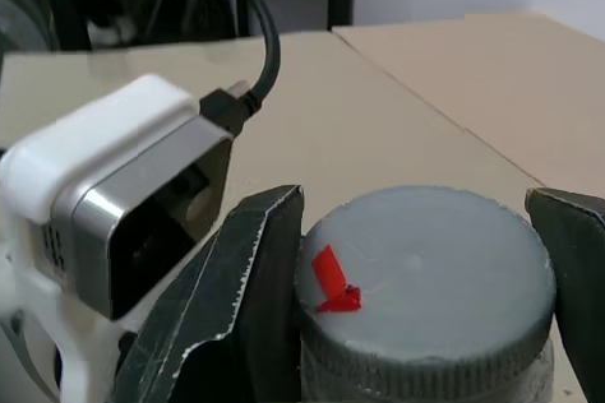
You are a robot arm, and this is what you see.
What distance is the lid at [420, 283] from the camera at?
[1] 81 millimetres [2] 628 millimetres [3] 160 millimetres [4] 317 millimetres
[1] 81 millimetres
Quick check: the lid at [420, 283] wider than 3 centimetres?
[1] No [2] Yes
[2] Yes
